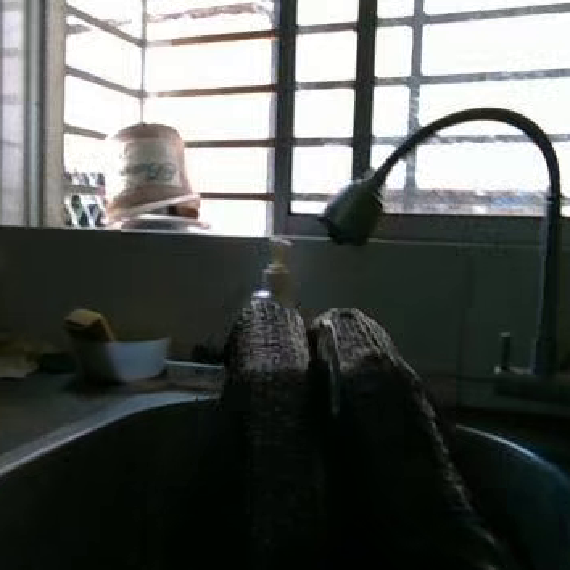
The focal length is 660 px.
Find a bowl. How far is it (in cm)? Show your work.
Position in the image: (108, 361)
Edges: (77, 358), (164, 360)
Size in the image = √((164 - 77)² + (360 - 358)²) = 87 px
Real size ≈ 10.8 cm
Depth = focal length · real size / size in the image = 660 · 10.8 / 87 = 81.9 cm
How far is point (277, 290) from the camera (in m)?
0.785
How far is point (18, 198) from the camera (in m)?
1.035
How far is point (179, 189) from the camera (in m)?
1.185
